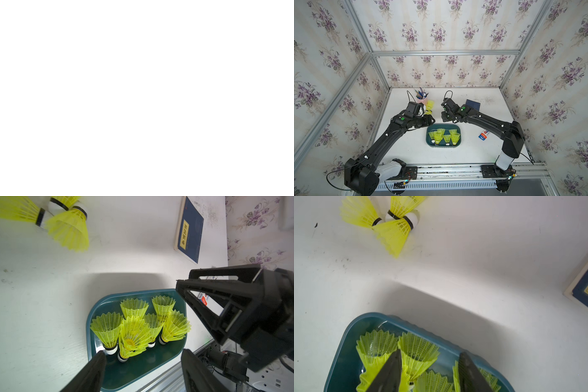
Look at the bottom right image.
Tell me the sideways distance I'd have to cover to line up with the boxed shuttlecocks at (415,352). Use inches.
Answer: left by 0.6
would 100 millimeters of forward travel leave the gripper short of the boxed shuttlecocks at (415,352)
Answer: no
